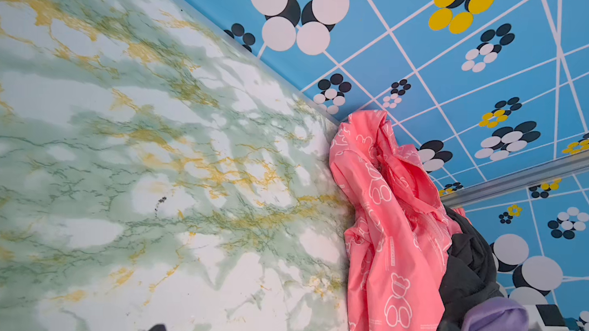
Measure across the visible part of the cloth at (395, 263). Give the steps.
Real size ≈ 16.6 cm
Edge pixels: (349, 269), (447, 258)
Size in pixels = sqrt((447 - 349)^2 + (269 - 258)^2) = 99 px
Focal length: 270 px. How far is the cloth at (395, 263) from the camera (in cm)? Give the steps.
Distance = focal length * real size / size in pixels = 270 * 16.6 / 99 = 45.3 cm
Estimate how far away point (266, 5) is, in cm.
40.8
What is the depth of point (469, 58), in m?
0.476
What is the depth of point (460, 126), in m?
0.617
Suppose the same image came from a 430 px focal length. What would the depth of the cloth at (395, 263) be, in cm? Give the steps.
Distance = focal length * real size / size in pixels = 430 * 16.6 / 99 = 72.1 cm
